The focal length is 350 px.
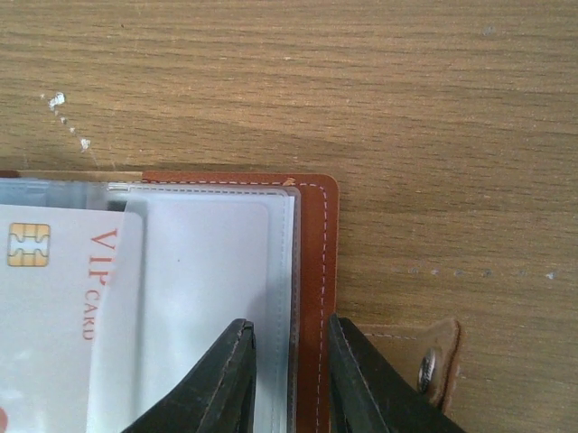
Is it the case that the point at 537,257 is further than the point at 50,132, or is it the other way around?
the point at 50,132

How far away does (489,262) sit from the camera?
94 mm

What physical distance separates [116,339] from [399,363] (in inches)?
3.11

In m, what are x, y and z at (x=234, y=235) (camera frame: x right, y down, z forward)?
(-0.015, 0.005, 0.098)

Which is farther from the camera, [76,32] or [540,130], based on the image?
[76,32]

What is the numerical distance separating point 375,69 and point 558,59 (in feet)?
0.156

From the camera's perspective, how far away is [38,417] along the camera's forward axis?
0.319ft

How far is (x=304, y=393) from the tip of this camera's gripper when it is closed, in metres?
0.016

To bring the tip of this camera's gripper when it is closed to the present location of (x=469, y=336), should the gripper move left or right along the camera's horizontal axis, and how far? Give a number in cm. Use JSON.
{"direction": "right", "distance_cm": 4.7}

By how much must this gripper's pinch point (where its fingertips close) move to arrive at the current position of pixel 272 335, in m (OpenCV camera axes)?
(-0.005, -0.001, 0.001)

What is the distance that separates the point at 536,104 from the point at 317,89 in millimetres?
59

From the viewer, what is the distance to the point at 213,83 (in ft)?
0.351

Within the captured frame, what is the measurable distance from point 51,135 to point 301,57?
0.085 meters

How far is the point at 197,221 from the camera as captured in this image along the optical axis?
0.099 meters

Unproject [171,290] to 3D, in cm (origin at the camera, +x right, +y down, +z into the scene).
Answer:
(-3.3, 2.0, 9.9)

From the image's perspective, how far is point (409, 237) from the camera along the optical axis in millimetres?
97

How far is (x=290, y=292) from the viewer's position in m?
0.096

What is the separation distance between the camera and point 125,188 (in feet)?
0.334

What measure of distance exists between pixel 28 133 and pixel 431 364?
0.145 metres

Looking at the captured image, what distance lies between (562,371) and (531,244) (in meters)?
0.033

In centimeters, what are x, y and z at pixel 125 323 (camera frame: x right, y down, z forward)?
(-4.7, 3.0, 9.9)

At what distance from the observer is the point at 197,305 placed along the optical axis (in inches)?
3.86

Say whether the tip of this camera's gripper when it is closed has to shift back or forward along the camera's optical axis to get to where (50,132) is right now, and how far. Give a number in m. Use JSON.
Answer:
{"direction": "forward", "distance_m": 0.020}

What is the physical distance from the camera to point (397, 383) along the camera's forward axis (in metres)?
0.060
